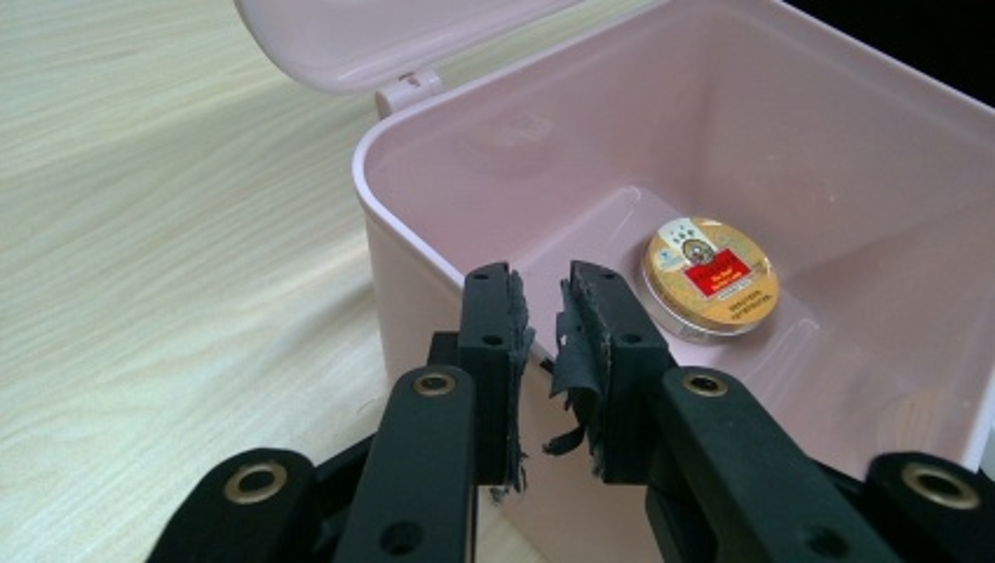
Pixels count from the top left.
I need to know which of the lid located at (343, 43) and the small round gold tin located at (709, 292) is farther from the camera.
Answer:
The small round gold tin.
